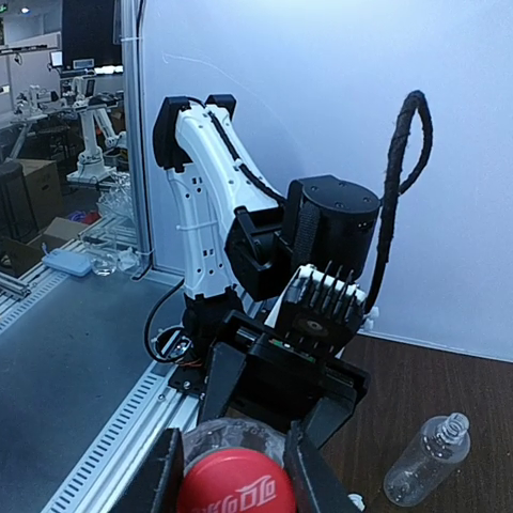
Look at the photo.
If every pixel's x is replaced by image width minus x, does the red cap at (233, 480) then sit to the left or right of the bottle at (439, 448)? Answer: Right
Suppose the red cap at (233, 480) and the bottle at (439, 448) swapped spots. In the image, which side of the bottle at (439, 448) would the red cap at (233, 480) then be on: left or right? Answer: Right
